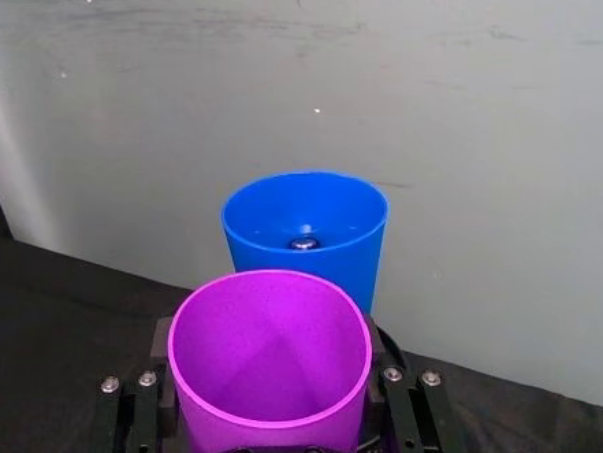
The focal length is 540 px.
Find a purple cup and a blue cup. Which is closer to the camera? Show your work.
Purple cup: at (271, 348), depth ~ 15.9 cm
Blue cup: at (316, 222), depth ~ 23.2 cm
Compare the depths: 15.9 < 23.2
Answer: purple cup
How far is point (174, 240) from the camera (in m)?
0.897
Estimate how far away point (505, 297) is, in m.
0.655
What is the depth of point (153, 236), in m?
0.919
